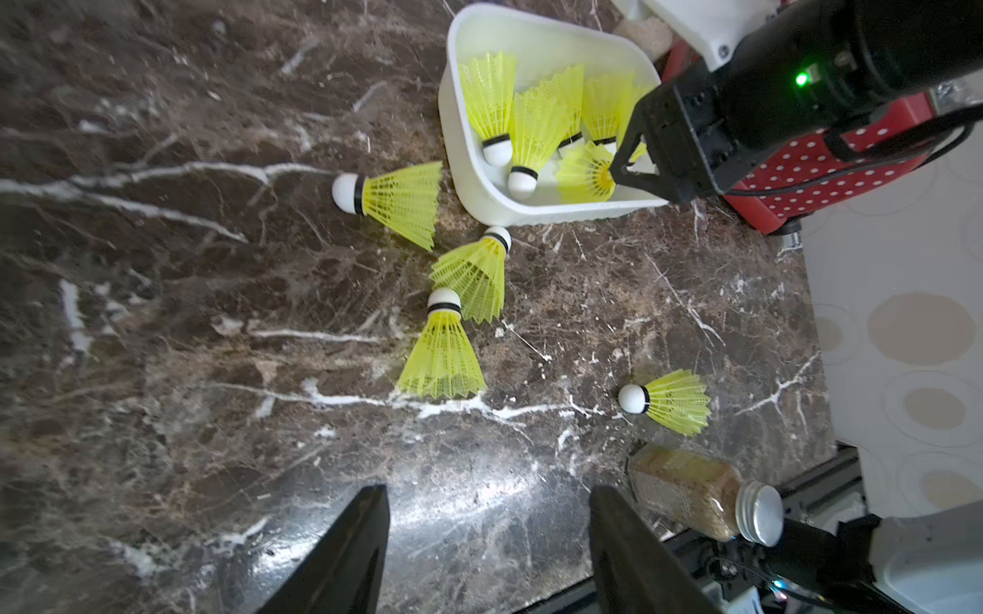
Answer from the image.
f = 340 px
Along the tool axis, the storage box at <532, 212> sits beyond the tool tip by 20.6 cm.
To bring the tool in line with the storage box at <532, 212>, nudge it right.
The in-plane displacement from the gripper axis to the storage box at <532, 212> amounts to 3.5 cm right and 2.9 cm up.
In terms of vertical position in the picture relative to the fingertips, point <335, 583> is further down.
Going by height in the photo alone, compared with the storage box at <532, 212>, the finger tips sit lower.
